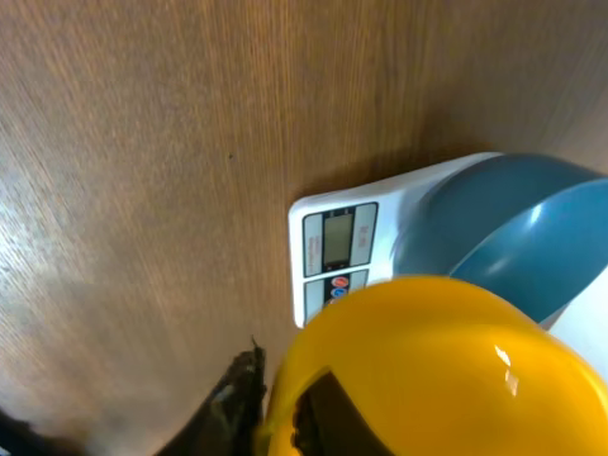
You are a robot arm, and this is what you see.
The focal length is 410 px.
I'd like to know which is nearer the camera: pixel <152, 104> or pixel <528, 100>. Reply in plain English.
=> Of pixel <152, 104> and pixel <528, 100>, the shallower in depth is pixel <152, 104>.
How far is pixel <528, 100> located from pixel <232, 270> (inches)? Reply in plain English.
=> Pixel <528, 100> and pixel <232, 270> sit about 10.3 in from each other.
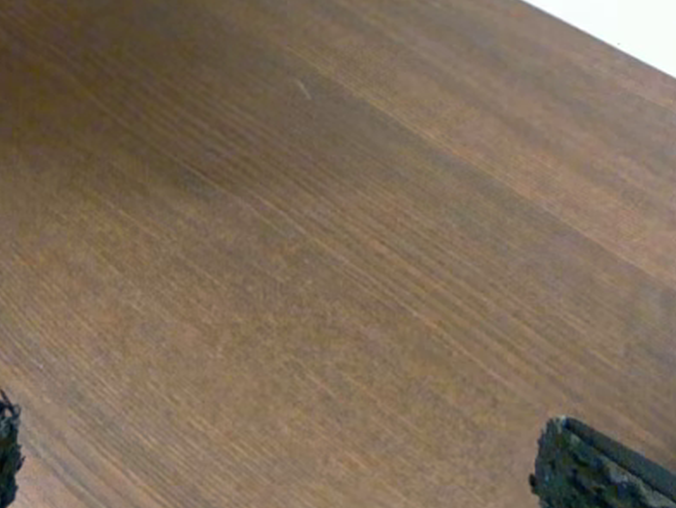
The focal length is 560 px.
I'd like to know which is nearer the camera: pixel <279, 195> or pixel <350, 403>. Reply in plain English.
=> Of pixel <279, 195> and pixel <350, 403>, the shallower in depth is pixel <350, 403>.
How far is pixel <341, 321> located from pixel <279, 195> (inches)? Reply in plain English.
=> Pixel <341, 321> and pixel <279, 195> sit about 3.3 in from each other.
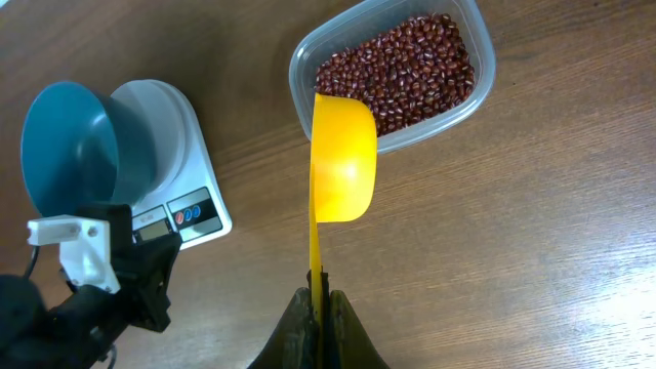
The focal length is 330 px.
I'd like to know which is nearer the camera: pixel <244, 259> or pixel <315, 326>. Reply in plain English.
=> Of pixel <244, 259> and pixel <315, 326>, the shallower in depth is pixel <315, 326>.
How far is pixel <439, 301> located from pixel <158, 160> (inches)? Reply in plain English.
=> Pixel <439, 301> and pixel <158, 160> sit about 14.2 in from each other.
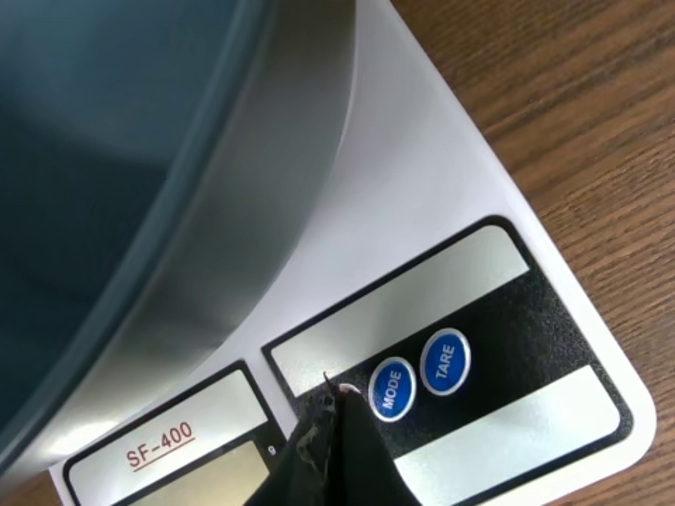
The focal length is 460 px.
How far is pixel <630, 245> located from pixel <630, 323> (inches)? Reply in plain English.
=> Pixel <630, 245> and pixel <630, 323> sit about 0.8 in from each other.
